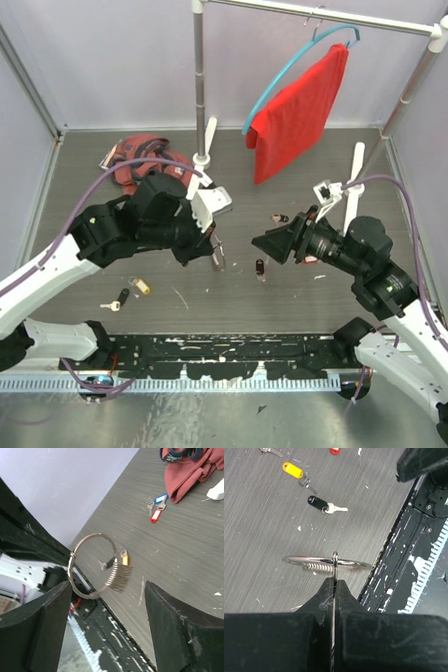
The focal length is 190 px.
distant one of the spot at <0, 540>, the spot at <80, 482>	The spot at <80, 482>
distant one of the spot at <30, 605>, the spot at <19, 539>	The spot at <19, 539>
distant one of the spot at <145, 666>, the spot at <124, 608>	The spot at <124, 608>
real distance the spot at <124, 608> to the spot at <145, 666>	14.4 cm
